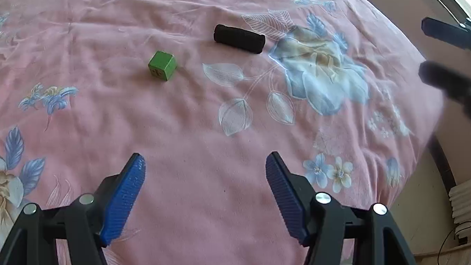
Estimate the distance from the camera to the pink bedspread at (46, 97). (in cm) Format: JSON -> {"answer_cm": 28.0}
Tell me the width of the green brick at (163, 62) in the real world. (in cm) Format: JSON -> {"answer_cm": 3.8}
Please estimate how far the pink bedspread at (46, 97) lies from the green brick at (163, 62). (in cm) Format: JSON -> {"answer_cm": 21.3}
